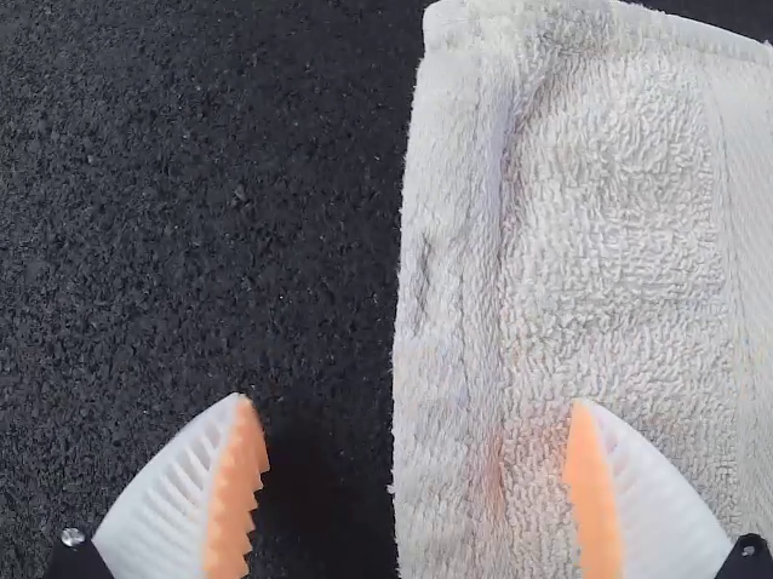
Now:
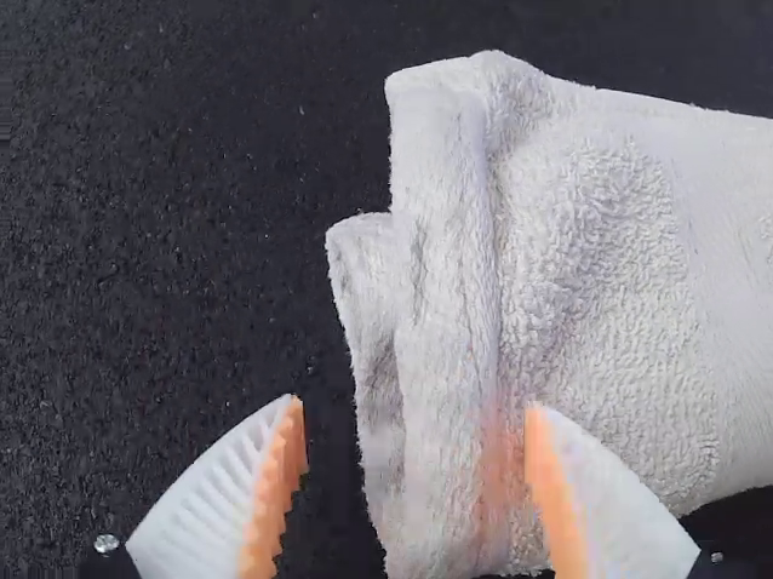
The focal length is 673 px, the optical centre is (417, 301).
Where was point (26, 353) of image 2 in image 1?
out of view
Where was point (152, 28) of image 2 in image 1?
out of view
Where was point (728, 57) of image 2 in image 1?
out of view
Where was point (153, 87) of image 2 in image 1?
out of view
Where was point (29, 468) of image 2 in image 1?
out of view
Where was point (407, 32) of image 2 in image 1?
out of view
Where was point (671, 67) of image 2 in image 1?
out of view
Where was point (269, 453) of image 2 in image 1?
moved
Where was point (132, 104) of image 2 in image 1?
out of view
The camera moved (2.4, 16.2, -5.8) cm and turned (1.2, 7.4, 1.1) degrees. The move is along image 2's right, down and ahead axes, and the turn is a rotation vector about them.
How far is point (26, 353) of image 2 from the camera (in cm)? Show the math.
Match in image 1: out of view, so can't triangulate
Estimated depth: about 12.3 cm
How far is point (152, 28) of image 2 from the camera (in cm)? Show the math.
Match in image 1: out of view, so can't triangulate
Estimated depth: about 14.8 cm
